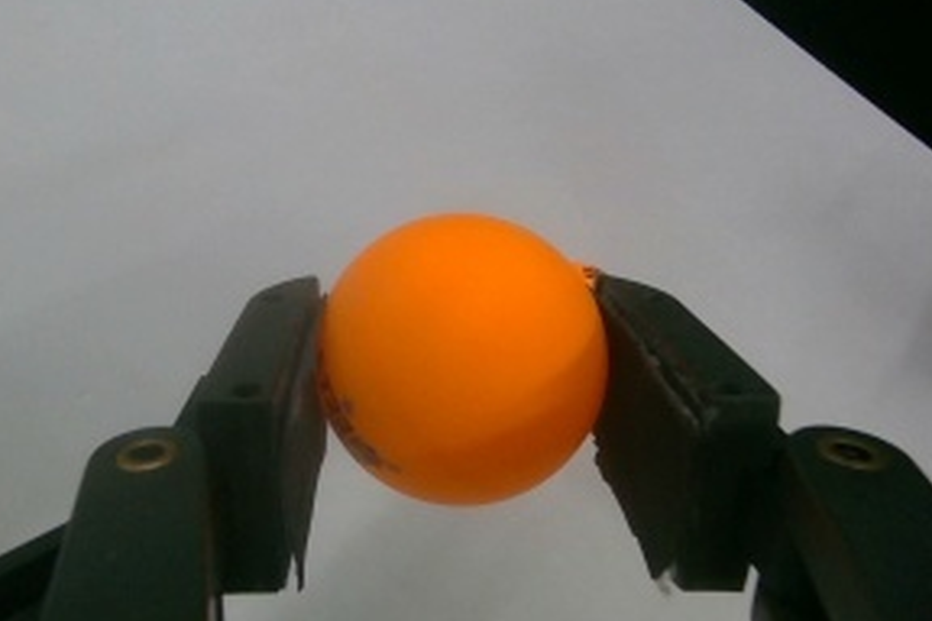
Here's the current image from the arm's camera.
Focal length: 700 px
1. Exceeds 20 mm in width: the orange ball?
[A] No
[B] Yes
B
2. What's the depth of the orange ball in this frame?
[A] 29 mm
[B] 45 mm
[C] 18 mm
[D] 71 mm
D
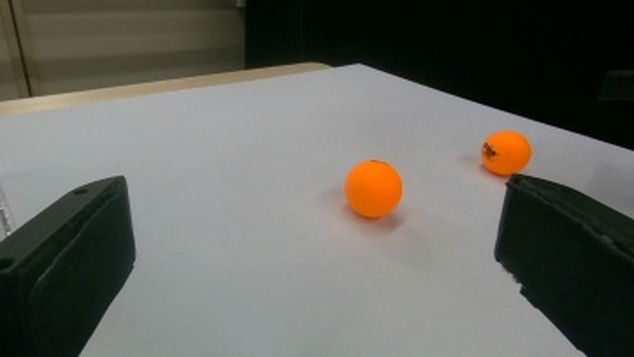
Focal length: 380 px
3. What's the depth of the orange ball near x=373, y=187 in this frame?
[A] 77 mm
[B] 253 mm
[C] 42 mm
[D] 139 mm
B
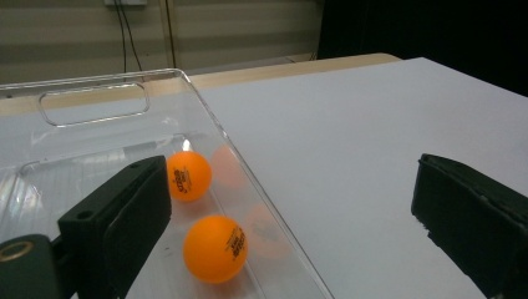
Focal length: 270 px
4. What's the depth of the orange ball near x=214, y=242 in this frame?
[A] 100 mm
[B] 42 mm
[C] 155 mm
[D] 65 mm
C
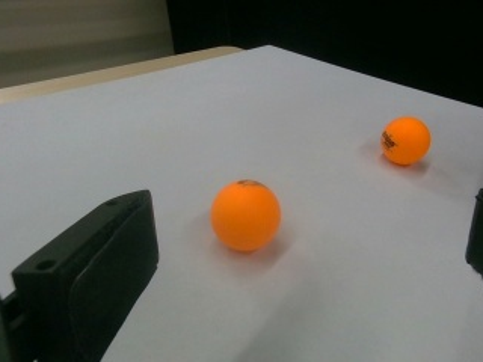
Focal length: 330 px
5. What's the depth of the orange ball near x=245, y=207 in this frame?
[A] 729 mm
[B] 355 mm
[C] 1498 mm
[D] 173 mm
D
